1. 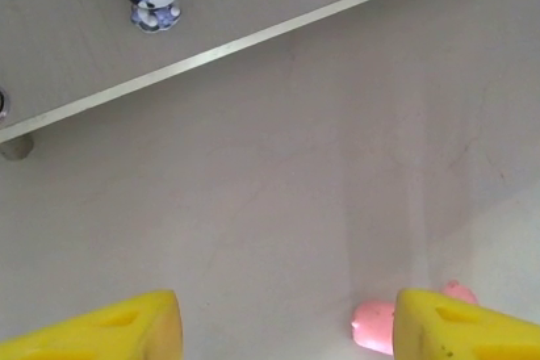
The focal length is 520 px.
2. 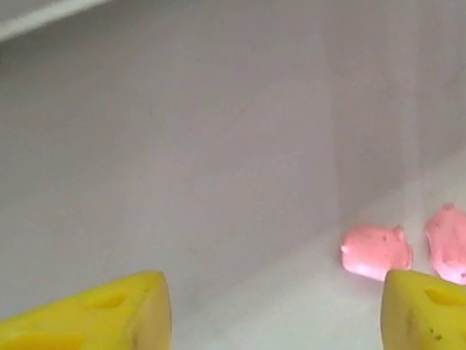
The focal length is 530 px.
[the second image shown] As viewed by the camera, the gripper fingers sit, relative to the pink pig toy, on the left.
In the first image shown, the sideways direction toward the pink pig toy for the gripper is right.
